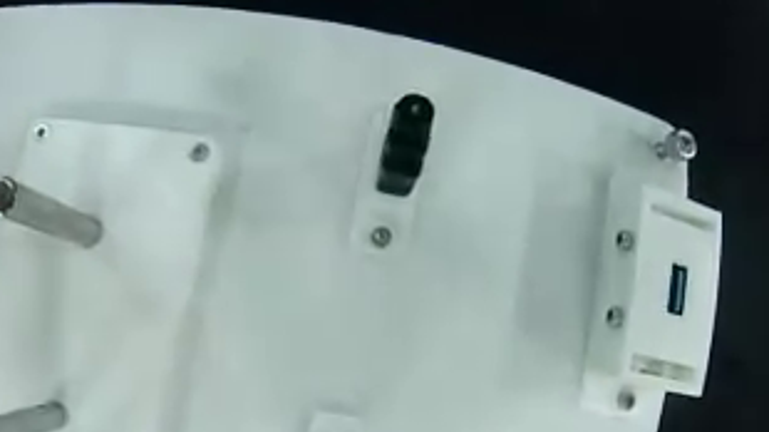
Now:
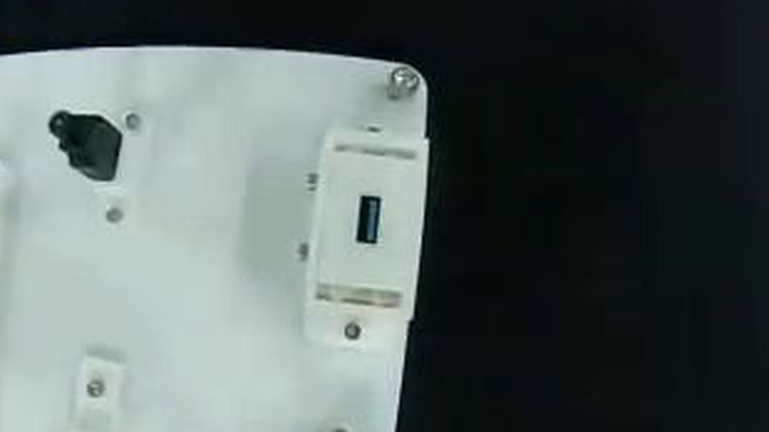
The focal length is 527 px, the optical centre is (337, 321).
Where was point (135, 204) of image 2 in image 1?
[408, 228]
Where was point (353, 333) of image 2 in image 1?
[626, 403]
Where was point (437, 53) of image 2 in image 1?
[685, 118]
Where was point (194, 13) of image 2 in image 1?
[453, 17]
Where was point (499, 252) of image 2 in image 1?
[726, 326]
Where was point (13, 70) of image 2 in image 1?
[220, 32]
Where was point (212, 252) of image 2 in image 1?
[491, 298]
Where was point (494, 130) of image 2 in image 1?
[728, 205]
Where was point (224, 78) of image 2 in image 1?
[503, 100]
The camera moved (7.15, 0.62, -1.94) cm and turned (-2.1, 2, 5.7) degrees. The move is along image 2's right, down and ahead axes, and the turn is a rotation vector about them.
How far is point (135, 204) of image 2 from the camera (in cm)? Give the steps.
Same point in image 1: (408, 228)
Lens distortion: too large to triangulate
Depth ≈ 15.2 cm
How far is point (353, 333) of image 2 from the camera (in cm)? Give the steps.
Same point in image 1: (626, 403)
Lens distortion: too large to triangulate
Depth ≈ 15.1 cm
